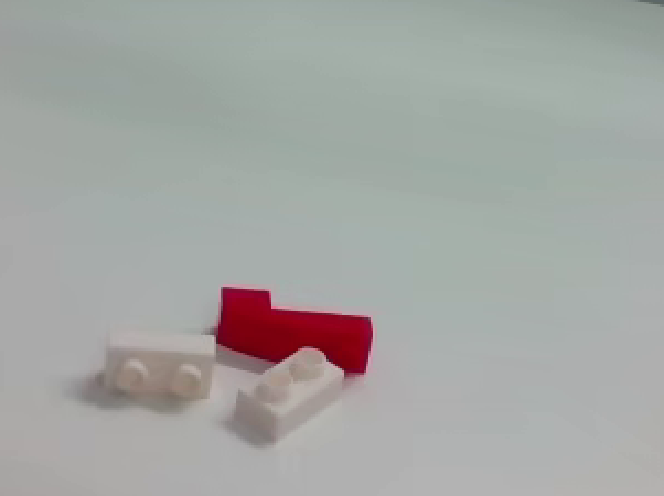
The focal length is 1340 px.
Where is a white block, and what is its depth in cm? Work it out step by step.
Location: (146, 364)
Edge pixels: (107, 360), (211, 368)
Span in the image = sqrt((211 - 107)^2 + (368 - 360)^2) = 104 px
True span: about 3.0 cm
Depth = focal length * true span / span in the image = 1340 * 3.0 / 104 = 38.7 cm
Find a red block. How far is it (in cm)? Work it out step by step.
Location: (254, 327)
Edge pixels: (220, 314), (370, 351)
Span in the image = sqrt((370 - 220)^2 + (351 - 314)^2) = 154 px
True span: about 4.7 cm
Depth = focal length * true span / span in the image = 1340 * 4.7 / 154 = 40.9 cm
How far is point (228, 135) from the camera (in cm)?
55.3
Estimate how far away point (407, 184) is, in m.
0.535
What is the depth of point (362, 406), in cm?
39.9
